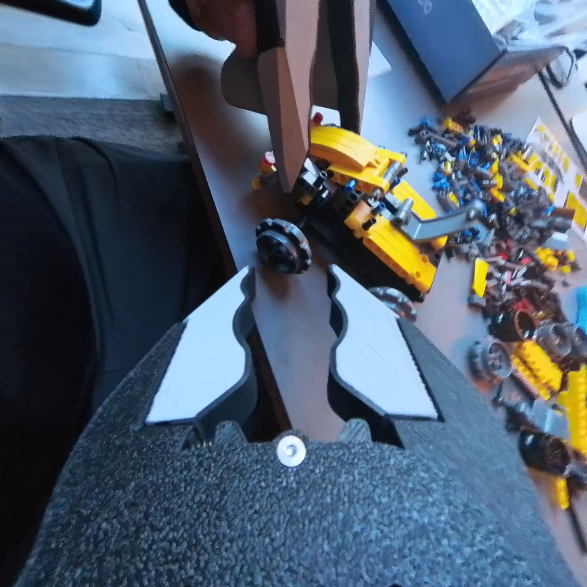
[request] Point (441, 174) — depth?
(a) 39.5 cm
(b) 15.9 cm
(c) 10.1 cm
(d) 25.0 cm
[reply] (d) 25.0 cm
[request] What's the depth to point (156, 369)?
(a) 13.3 cm
(b) 7.4 cm
[reply] (b) 7.4 cm
[request] Seen from the camera, which is farther off, point (577, 90) or point (541, 56)?
(a) point (541, 56)
(b) point (577, 90)
[reply] (b) point (577, 90)
[request] Which one is less deep in the scene, point (322, 158) or point (158, 76)?
(a) point (322, 158)
(b) point (158, 76)
[reply] (a) point (322, 158)
[request] How much distance separates the camera from point (117, 139)?
(a) 208.7 cm
(b) 80.2 cm
(c) 129.4 cm
(d) 336.8 cm
[reply] (b) 80.2 cm
